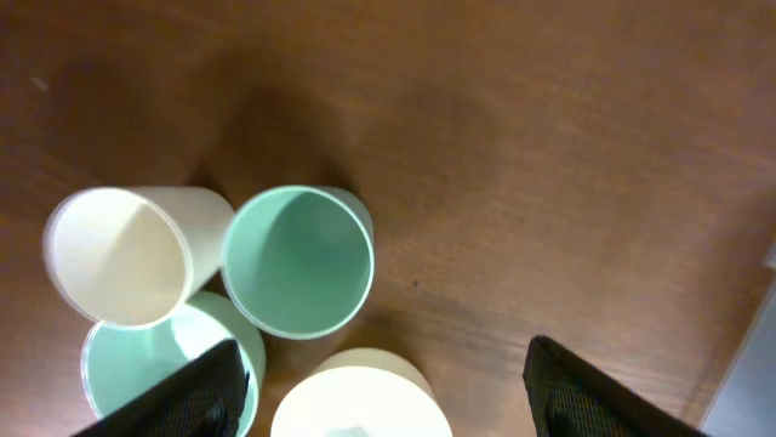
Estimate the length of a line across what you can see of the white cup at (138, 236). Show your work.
Real size ≈ 7.4 cm
Opposite edges: (138, 187), (138, 327)
Size in pixels = 327 − 187 = 140 px
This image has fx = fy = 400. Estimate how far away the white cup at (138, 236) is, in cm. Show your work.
Distance from the camera = focal length × real size ÷ size in pixels = 400 × 7.4 ÷ 140 = 21.1 cm
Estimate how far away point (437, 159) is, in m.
0.259
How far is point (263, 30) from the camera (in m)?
0.252
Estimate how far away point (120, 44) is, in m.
0.261
